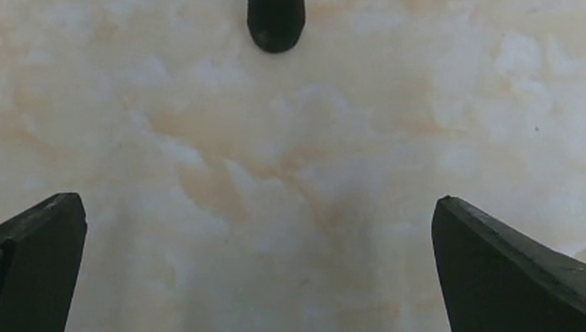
Between the surface at 273,59 and the surface at 38,31, how far is it in inches?

Roughly 3.5 inches

How far apart are the surface at 226,87 and the surface at 342,203 in real space, point to point in inches?

Roughly 2.2 inches

The surface at 270,111: more than 10 inches from the lens or not? Write 1 for yes and 0 for no.

0

Give me the range from the camera to the surface at 273,59. (in inches)

Roughly 8.3 inches

Distance of the surface at 176,180 from the lens in inches?

Roughly 7.8 inches

How far from the surface at 270,111 is the surface at 471,47 in inches?

Roughly 2.8 inches

